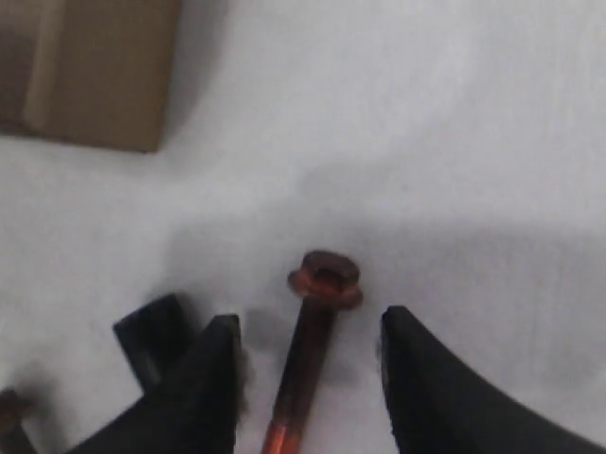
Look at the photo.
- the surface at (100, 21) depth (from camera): 3.9 in
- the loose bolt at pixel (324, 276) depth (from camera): 5.0 in
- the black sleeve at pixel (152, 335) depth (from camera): 4.9 in
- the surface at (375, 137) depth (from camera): 5.3 in
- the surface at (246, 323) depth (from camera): 5.5 in
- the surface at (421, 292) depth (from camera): 5.3 in
